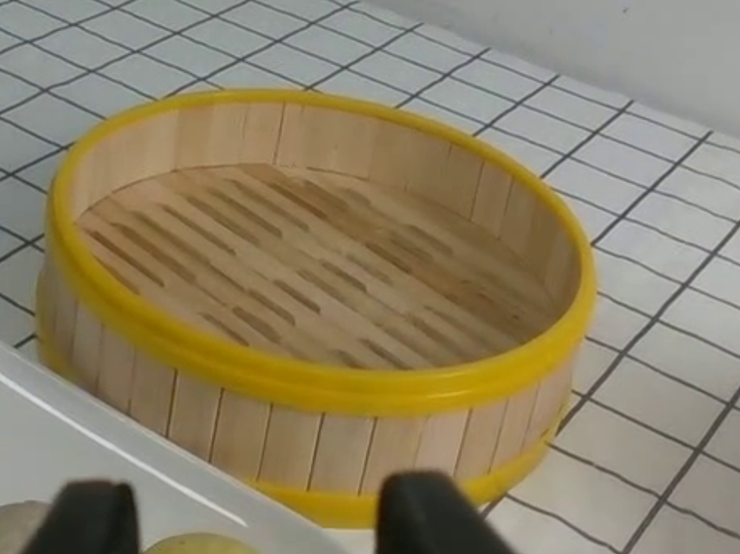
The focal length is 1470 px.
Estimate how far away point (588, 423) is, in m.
0.605
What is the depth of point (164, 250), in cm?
62.4
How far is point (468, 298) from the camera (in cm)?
61.6
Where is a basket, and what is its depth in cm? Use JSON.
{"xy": [321, 285], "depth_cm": 61.3}
